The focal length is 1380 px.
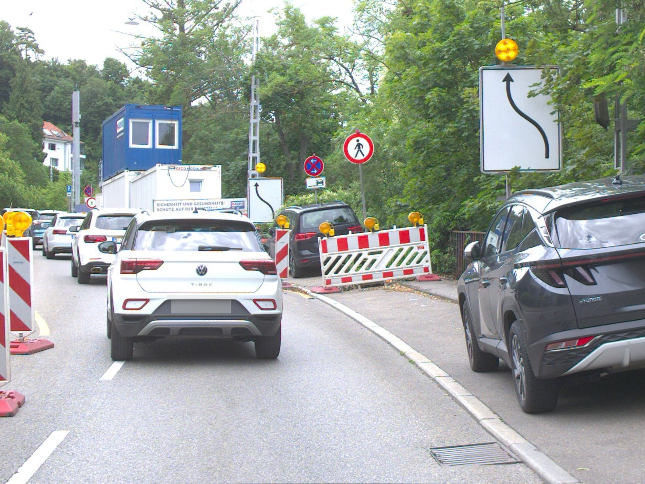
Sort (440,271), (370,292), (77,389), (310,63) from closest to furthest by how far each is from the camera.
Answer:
(77,389) → (370,292) → (440,271) → (310,63)

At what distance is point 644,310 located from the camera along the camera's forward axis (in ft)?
31.1

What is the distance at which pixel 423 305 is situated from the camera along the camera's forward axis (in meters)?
21.6

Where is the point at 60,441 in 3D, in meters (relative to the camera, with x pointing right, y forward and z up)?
(-1.78, 9.41, -1.35)

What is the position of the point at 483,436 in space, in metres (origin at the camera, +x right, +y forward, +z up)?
(1.15, 9.86, -1.38)

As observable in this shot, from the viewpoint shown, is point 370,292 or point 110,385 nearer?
point 110,385

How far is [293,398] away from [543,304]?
283 cm

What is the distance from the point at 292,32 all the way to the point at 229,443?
43.4 m

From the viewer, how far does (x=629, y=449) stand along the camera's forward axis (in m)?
8.84

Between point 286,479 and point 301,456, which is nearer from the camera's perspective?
point 286,479

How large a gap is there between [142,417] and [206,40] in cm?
5086

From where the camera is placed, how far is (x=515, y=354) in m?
11.1

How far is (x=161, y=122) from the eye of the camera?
59076 mm

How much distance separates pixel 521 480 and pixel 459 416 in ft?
8.59

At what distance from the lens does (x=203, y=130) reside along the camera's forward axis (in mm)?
68939

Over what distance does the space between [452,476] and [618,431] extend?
67.3 inches

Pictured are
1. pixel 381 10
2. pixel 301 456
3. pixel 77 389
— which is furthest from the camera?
pixel 381 10

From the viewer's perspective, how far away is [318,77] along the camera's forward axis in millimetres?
51757

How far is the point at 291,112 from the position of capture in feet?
183

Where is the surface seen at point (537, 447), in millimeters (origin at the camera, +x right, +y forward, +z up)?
(1417, 9125, -1346)

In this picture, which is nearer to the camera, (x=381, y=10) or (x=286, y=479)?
(x=286, y=479)

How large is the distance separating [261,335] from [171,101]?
188 feet

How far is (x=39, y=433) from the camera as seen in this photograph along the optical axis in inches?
388
